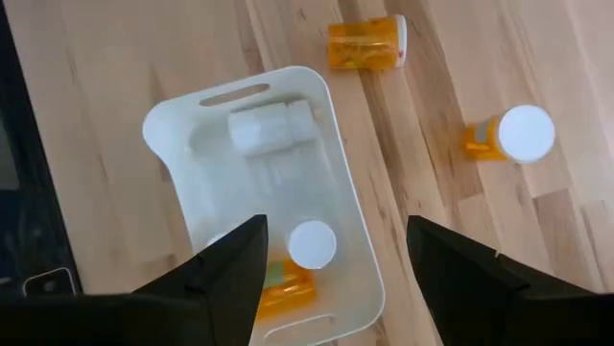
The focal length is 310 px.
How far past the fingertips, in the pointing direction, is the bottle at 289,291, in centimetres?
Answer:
12.0 centimetres
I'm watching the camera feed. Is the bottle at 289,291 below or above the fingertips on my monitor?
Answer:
Below
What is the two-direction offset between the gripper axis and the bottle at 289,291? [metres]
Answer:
Left by 0.031 metres / down by 0.134 metres
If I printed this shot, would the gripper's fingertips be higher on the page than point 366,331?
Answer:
Yes
